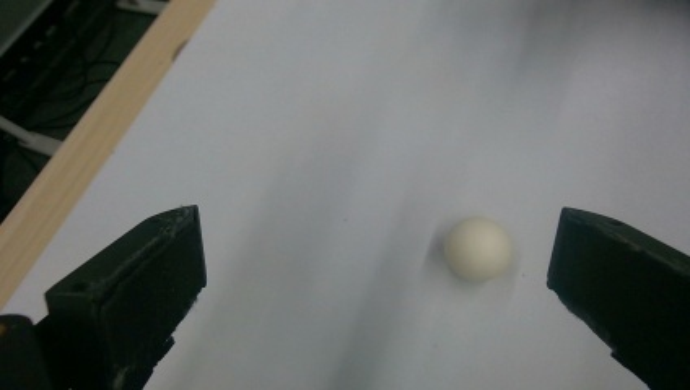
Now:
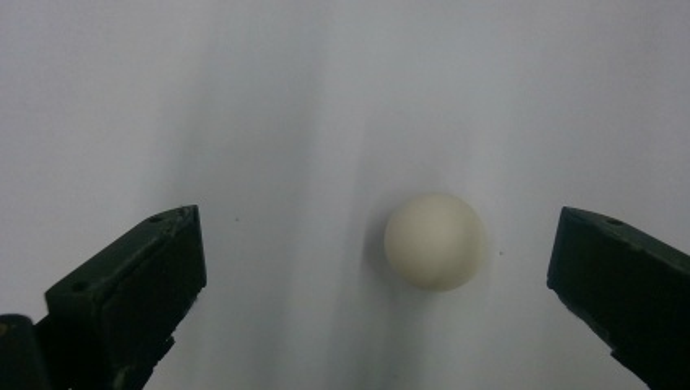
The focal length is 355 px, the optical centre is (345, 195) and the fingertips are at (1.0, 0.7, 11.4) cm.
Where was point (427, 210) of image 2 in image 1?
[474, 225]
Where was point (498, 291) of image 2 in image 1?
[518, 301]
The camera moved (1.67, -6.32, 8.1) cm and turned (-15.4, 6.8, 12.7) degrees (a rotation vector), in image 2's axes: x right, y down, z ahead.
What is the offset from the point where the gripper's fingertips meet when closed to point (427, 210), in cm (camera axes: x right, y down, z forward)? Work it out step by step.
Same point in image 1: (474, 225)
Lens distortion: small
Without the rotation = (474, 225) rotated by (15.4, -6.8, -12.7) degrees = (423, 106)
Shift in y = 106 - 210 = -104 px
Pixels from centre = 106 - 195 = -89 px
Depth = (focal length * move down - pixels from centre * move ahead) / shift = (355 * (-6.32) - (-89) * 8.1) / (-104) = (-2243.6 - (-720.9)) / (-104) = -1522.7 / (-104) = 14.6 cm
Right of the camera = (x - centre x) * depth / focal length = (427 - 345) * 14.6 / 355 = 3.4 cm
Down from the camera = (y - centre y) * depth / focal length = (210 - 195) * 14.6 / 355 = 0.6 cm
Offset = (right, down, depth) - fingertips = (3.4, 0.6, 14.6) - (1.0, 0.7, 11.4) = (2.4, -0.1, 3.2) cm
Would closing now pinch that exact spot? no
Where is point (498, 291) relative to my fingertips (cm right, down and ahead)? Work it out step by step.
Same point in image 1: (518, 301)
Lens distortion: small
Without the rotation = (518, 301) rotated by (15.4, -6.8, -12.7) degrees = (472, 168)
Shift in y = 168 - 291 = -123 px
Pixels from centre = 168 - 195 = -27 px
Depth = (focal length * move down - pixels from centre * move ahead) / shift = (355 * (-6.32) - (-27) * 8.1) / (-123) = (-2243.6 - (-218.7)) / (-123) = -2024.9 / (-123) = 16.5 cm
Right of the camera = (x - centre x) * depth / focal length = (498 - 345) * 16.5 / 355 = 7.1 cm
Down from the camera = (y - centre y) * depth / focal length = (291 - 195) * 16.5 / 355 = 4.5 cm
Offset = (right, down, depth) - fingertips = (7.1, 4.5, 16.5) - (1.0, 0.7, 11.4) = (6.1, 3.8, 5.1) cm
Would closing now pinch that exact spot? no
